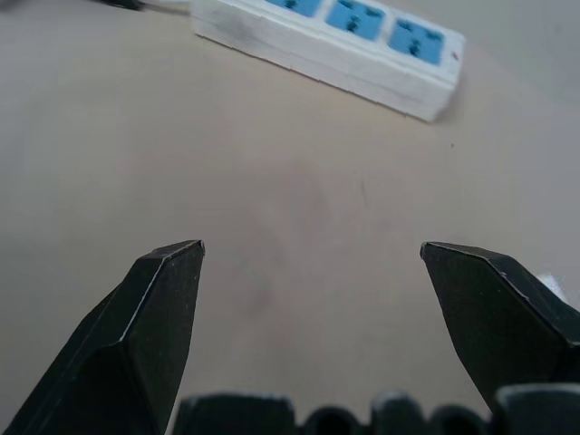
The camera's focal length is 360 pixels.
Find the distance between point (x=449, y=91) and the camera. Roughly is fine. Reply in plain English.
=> About 223 millimetres from the camera.
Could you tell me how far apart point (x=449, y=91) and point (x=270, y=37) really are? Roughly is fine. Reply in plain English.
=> About 118 millimetres, straight-line.
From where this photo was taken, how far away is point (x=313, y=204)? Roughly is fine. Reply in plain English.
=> Its depth is about 194 millimetres.
